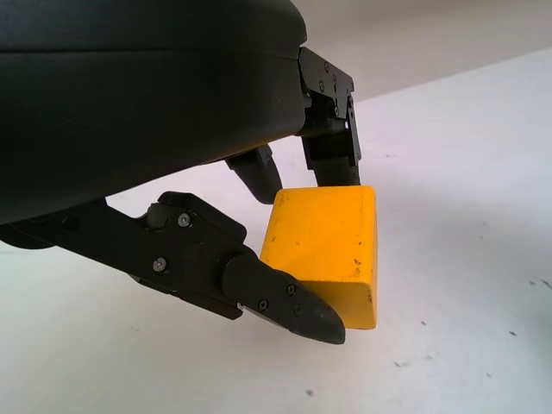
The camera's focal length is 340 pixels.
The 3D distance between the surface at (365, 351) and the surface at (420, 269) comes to 8 cm.
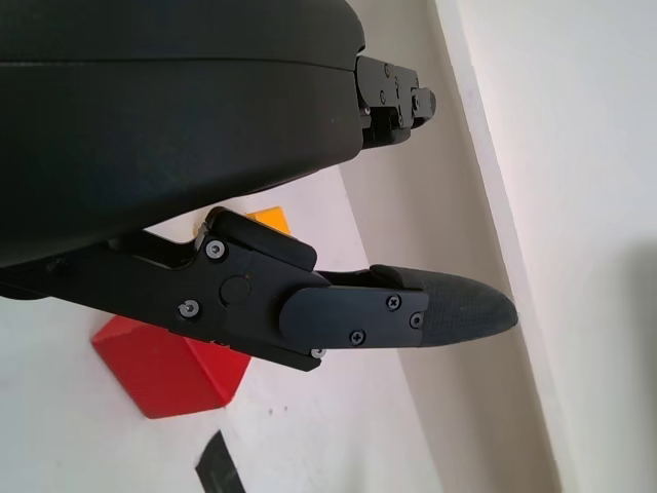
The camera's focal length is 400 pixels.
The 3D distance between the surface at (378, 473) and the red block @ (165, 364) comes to 37 cm.
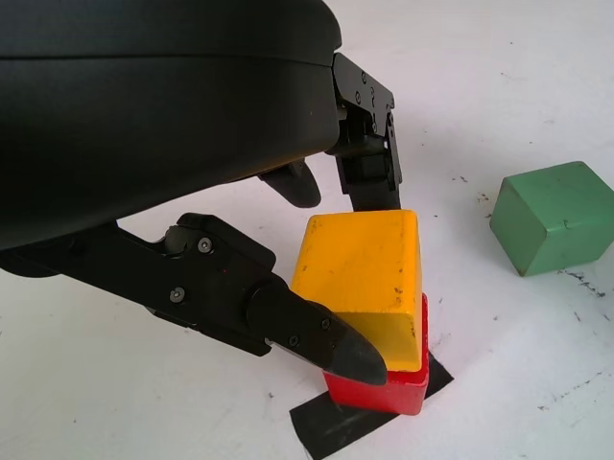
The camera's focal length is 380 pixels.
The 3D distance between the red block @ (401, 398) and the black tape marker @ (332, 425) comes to 5 cm.
